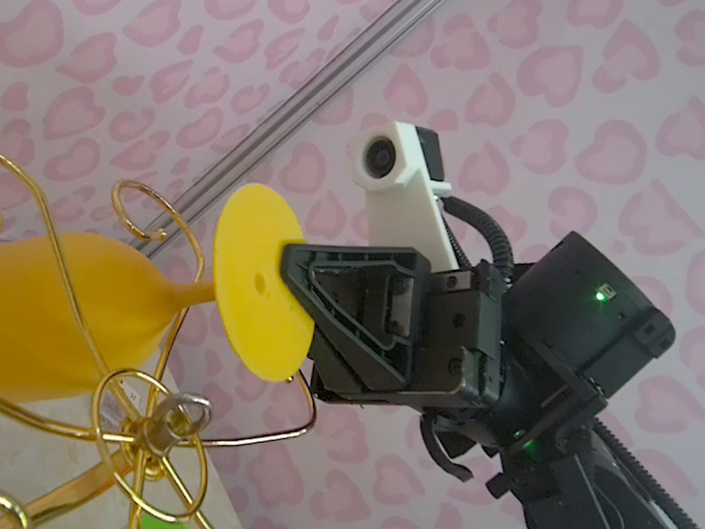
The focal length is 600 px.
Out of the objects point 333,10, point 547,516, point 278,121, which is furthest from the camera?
point 278,121

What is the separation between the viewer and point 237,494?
87.0 cm

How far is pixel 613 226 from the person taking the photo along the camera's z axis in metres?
0.775

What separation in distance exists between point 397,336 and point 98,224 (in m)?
0.652

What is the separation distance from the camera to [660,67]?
77.0cm

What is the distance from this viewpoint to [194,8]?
1.972 ft

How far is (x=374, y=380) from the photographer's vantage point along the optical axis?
0.293 metres

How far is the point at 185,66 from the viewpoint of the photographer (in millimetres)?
660

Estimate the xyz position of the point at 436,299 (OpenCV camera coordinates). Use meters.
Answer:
(0.037, 0.015, 0.309)

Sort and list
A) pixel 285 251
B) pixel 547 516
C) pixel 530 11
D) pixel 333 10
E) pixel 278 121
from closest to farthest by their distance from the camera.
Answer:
pixel 285 251 → pixel 547 516 → pixel 333 10 → pixel 530 11 → pixel 278 121

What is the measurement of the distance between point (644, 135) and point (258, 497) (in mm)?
654

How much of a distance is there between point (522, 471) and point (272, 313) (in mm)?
186

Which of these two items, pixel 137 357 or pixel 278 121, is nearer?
pixel 137 357

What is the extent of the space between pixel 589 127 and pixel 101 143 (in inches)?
23.04

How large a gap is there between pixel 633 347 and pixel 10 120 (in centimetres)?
56.0

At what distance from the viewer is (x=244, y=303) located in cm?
22.8

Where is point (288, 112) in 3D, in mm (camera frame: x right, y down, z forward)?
(-99, -205, 858)

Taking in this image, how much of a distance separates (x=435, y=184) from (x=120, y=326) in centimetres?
18.4

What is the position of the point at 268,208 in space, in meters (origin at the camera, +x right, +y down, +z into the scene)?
(-0.038, -0.023, 0.253)

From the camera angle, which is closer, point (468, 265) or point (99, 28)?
point (468, 265)

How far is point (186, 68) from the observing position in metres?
0.666

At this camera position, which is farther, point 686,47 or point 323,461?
point 323,461

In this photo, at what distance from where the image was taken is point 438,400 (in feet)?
0.960
